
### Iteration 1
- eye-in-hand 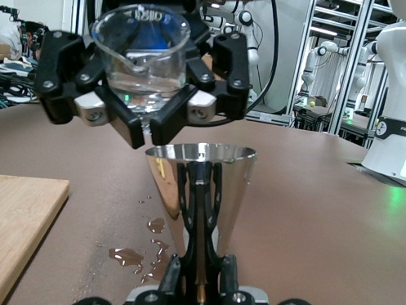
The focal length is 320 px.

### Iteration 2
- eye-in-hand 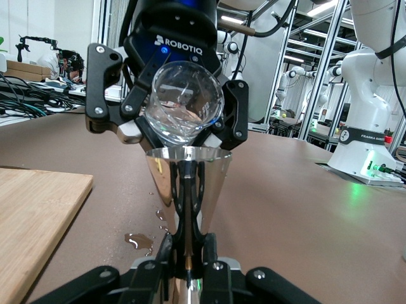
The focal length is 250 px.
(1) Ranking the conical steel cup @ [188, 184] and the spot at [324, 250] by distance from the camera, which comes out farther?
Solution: The spot at [324, 250]
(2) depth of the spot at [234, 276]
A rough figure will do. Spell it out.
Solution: Twelve centimetres
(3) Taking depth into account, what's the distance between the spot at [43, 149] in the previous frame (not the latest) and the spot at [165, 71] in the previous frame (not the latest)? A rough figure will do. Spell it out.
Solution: Forty-five centimetres
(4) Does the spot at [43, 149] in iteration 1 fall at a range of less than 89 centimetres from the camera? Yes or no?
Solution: Yes
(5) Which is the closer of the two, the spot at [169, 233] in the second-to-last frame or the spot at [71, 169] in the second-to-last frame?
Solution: The spot at [169, 233] in the second-to-last frame
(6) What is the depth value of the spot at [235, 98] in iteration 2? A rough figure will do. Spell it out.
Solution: Twenty-three centimetres
